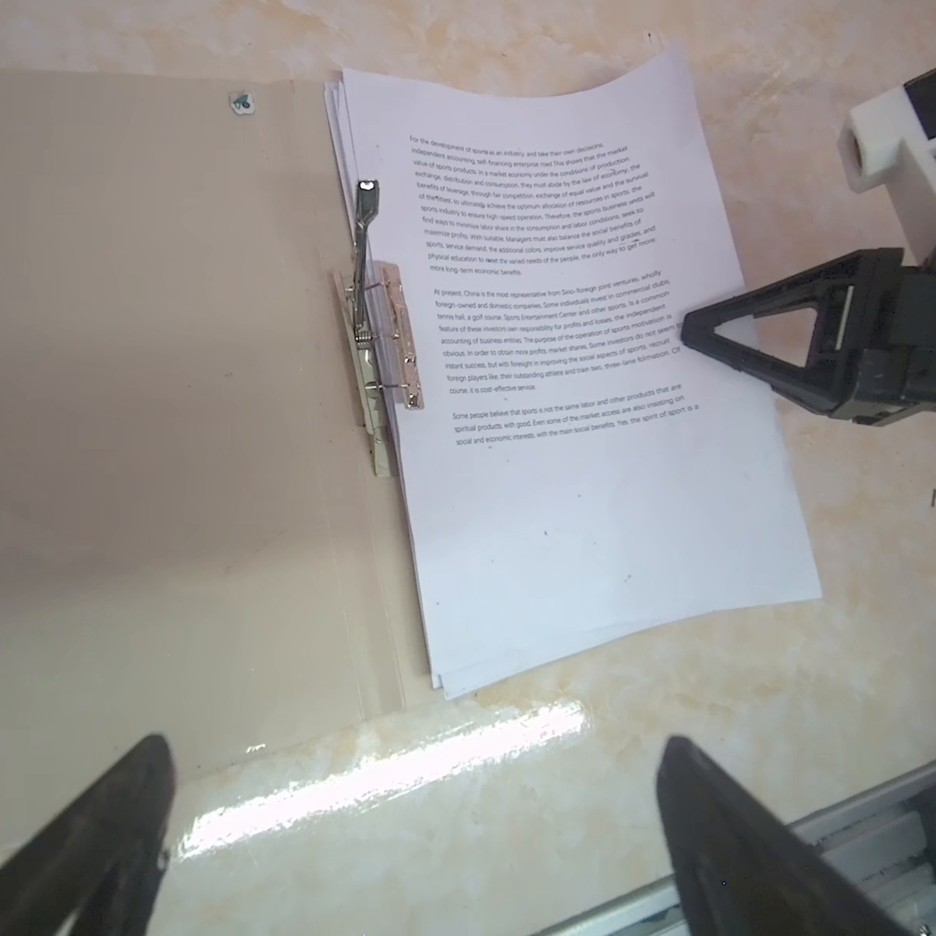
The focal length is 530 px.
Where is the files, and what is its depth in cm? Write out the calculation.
Pixel: (572, 453)
Edges: (530, 98), (626, 635)
Apparent size = sqrt((626 - 530)**2 + (635 - 98)**2) = 546 px
Actual size ~ 30.8 cm
Depth = focal length * actual size / apparent size = 530 * 30.8 / 546 = 29.9 cm
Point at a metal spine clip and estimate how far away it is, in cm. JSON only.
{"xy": [377, 348], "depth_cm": 26.1}
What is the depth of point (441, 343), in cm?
28.5
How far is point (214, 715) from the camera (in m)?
0.229
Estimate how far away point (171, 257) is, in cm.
25.1
